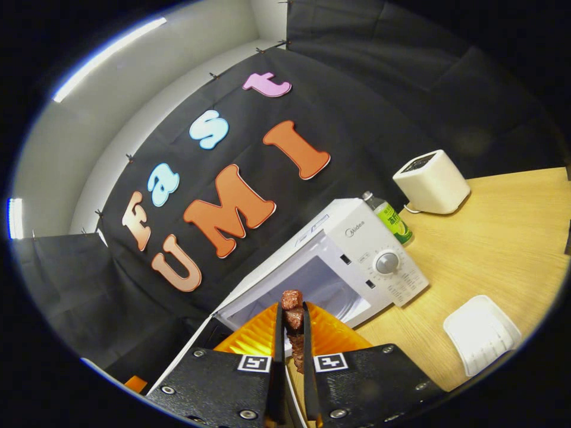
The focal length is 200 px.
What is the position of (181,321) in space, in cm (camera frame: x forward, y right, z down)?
(76.4, -57.4, 66.2)

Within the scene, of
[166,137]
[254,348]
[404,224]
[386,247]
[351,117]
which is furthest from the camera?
[166,137]

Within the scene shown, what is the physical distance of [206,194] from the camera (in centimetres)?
79.0

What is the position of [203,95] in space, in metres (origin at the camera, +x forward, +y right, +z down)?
(0.806, -0.472, -0.768)

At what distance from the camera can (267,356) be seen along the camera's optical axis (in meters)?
0.061

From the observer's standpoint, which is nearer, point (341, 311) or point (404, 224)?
point (341, 311)

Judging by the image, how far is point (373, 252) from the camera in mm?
263

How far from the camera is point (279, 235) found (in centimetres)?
75.6

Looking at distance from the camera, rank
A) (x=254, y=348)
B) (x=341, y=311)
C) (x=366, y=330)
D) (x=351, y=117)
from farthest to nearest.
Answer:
(x=351, y=117) → (x=341, y=311) → (x=366, y=330) → (x=254, y=348)

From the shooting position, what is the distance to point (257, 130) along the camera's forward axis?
2.506 ft

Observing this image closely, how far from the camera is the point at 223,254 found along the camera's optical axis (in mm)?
783

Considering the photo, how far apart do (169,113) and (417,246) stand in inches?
54.36

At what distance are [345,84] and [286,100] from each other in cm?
32.1

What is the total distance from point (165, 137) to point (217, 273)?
880mm

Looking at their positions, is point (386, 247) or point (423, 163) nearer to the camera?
point (386, 247)

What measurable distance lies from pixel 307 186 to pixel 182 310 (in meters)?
0.950

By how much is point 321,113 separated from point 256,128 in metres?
0.303

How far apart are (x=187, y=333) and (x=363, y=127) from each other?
4.876 ft

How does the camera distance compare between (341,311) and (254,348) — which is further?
(341,311)

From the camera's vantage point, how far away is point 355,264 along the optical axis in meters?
0.271

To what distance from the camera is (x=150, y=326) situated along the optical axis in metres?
0.711

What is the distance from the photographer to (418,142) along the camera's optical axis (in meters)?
0.665

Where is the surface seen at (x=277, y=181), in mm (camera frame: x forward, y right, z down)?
(755, -33, -151)
